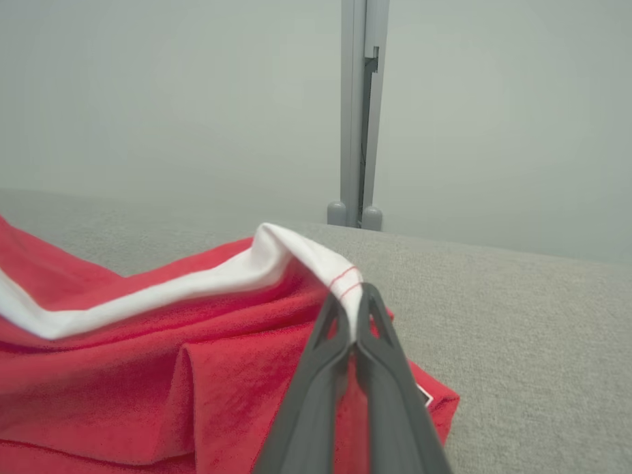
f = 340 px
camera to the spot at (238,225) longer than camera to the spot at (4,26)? no
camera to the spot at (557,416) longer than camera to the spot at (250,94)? no
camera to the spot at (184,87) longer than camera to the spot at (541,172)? yes
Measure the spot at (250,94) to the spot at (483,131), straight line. about 40.4 cm
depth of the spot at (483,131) about 53.1 cm
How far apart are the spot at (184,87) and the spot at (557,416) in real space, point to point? about 71.7 cm
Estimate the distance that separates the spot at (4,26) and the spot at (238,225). about 74.9 cm
